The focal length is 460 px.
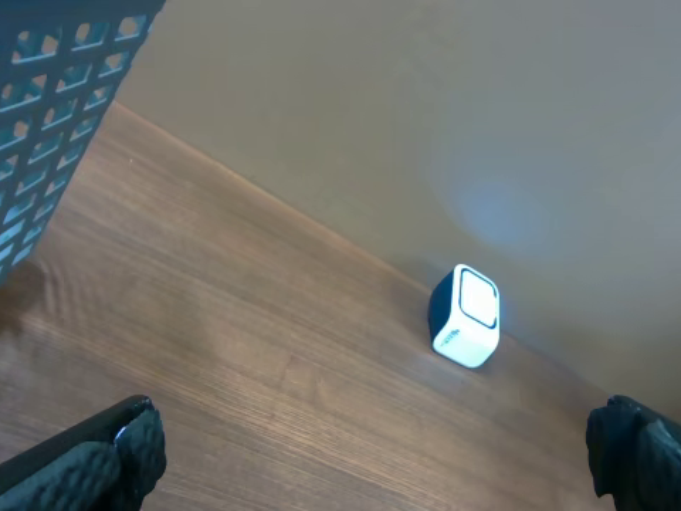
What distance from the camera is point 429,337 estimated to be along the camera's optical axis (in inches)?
25.27

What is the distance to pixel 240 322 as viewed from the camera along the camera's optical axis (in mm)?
470

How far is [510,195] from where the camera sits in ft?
2.14

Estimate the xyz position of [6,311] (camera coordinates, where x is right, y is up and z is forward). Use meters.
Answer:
(-0.242, -0.041, 0.356)

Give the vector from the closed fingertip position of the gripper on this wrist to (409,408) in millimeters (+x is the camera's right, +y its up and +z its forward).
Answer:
(70, -138, 419)

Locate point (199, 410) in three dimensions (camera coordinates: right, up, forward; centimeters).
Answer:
(-11.2, -12.4, 37.8)

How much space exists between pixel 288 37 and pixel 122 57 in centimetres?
34.9

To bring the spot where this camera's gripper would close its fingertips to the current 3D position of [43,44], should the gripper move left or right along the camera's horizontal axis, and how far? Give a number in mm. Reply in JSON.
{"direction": "left", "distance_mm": 126}

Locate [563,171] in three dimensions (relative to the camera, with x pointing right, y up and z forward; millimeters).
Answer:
(315, 119, 623)

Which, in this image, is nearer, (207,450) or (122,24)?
(122,24)

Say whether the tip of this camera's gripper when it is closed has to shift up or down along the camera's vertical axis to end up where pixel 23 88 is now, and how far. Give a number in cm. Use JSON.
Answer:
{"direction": "up", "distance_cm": 10.3}

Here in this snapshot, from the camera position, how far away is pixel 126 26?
9.86 inches

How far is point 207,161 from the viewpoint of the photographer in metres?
0.66

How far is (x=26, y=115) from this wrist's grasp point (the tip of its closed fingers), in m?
0.21

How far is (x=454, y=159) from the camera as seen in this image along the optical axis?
63.2cm

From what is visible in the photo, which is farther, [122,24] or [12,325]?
[12,325]

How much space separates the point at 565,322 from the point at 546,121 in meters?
0.36

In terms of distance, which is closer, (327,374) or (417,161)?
(327,374)

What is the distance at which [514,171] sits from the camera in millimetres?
631

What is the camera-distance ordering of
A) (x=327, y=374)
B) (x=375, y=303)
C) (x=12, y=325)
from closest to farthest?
(x=12, y=325)
(x=327, y=374)
(x=375, y=303)

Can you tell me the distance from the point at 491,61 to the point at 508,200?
0.20 metres

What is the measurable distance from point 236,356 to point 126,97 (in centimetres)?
40.8

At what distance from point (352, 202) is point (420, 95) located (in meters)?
0.18

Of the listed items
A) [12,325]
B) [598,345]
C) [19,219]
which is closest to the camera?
[19,219]

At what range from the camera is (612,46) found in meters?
0.53

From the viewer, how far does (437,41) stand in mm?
555

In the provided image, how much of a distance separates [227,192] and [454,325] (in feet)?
1.15
